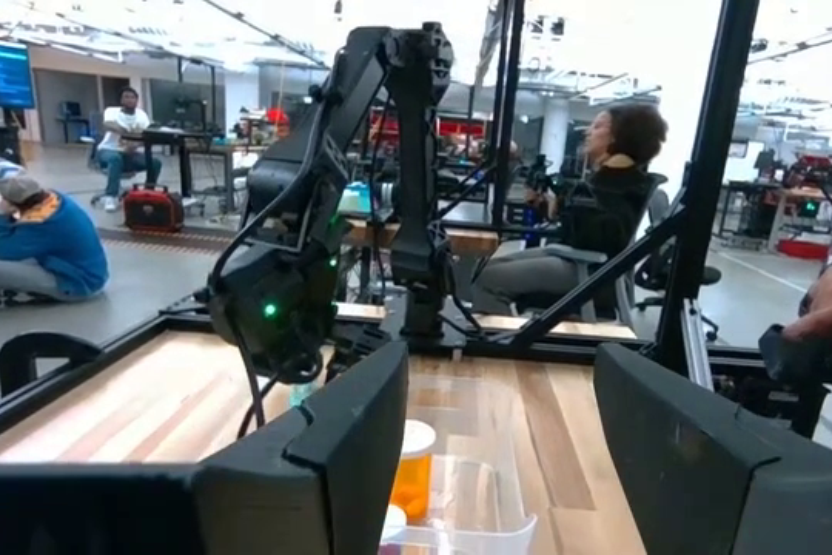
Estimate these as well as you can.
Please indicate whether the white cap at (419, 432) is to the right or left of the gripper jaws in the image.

Left.

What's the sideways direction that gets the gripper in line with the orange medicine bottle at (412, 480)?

Left.

